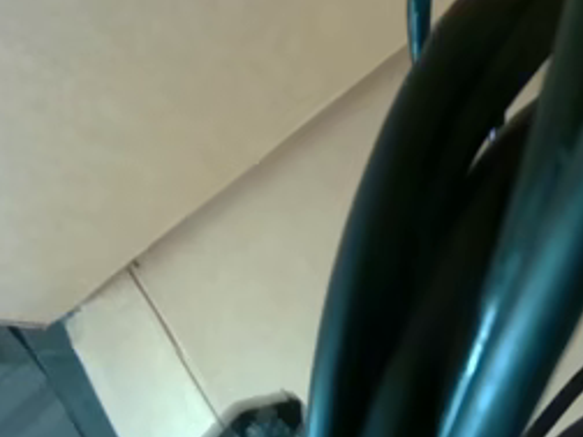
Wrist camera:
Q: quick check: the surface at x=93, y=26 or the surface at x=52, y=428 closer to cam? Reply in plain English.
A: Of the surface at x=93, y=26 and the surface at x=52, y=428, nearest the camera position is the surface at x=93, y=26.
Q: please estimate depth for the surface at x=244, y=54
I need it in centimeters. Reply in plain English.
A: The z-distance from the camera to the surface at x=244, y=54 is 84.2 cm.
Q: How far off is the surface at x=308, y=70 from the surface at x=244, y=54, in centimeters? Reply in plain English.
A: Straight-line distance, the surface at x=244, y=54 to the surface at x=308, y=70: 12.9 cm.
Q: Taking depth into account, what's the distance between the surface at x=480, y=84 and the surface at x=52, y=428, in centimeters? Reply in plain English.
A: Going straight from the surface at x=480, y=84 to the surface at x=52, y=428 covers 398.8 cm.
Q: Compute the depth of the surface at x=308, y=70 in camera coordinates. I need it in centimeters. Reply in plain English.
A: In camera coordinates, the surface at x=308, y=70 has a depth of 94.7 cm.
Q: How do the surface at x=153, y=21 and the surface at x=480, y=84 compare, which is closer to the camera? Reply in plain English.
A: Weighing the surface at x=153, y=21 against the surface at x=480, y=84 for camera distance, the nearer is the surface at x=480, y=84.
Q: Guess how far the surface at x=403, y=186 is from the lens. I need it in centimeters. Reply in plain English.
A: From the viewpoint of this photo, the surface at x=403, y=186 is 7.1 cm away.
